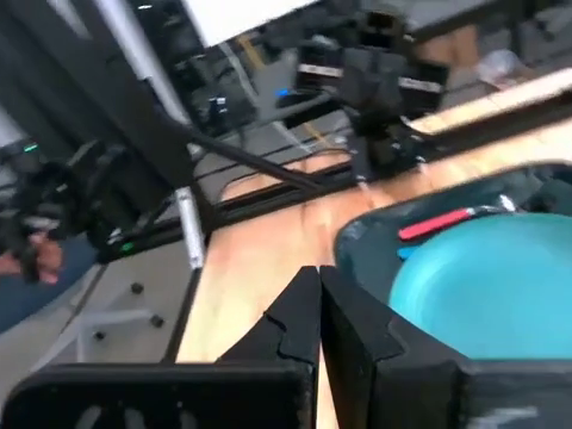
[request] Which one is farther, camera-wise: the plate at pixel (528, 286) or the spot at pixel (378, 29)?
A) the plate at pixel (528, 286) B) the spot at pixel (378, 29)
[reply] B) the spot at pixel (378, 29)
[request] Which of the spot at pixel (218, 89) and the spot at pixel (499, 267) is at the front, depth-wise?
A) the spot at pixel (499, 267) B) the spot at pixel (218, 89)
[reply] A) the spot at pixel (499, 267)
[request] What's the range from the camera to the spot at pixel (344, 356)?
A) 4cm B) 14cm C) 2cm D) 8cm
[reply] D) 8cm
[request] Measured from the camera, is the spot at pixel (542, 342) farther than the spot at pixel (373, 142)?
A) Yes B) No
[reply] B) No
[request] What's the range from the camera to the spot at pixel (209, 148)?
A) 68cm B) 45cm C) 154cm D) 102cm
[reply] A) 68cm
[request] need distance the spot at pixel (499, 267) to the plate at pixel (528, 286)
A) 2cm B) 4cm C) 1cm
[reply] B) 4cm
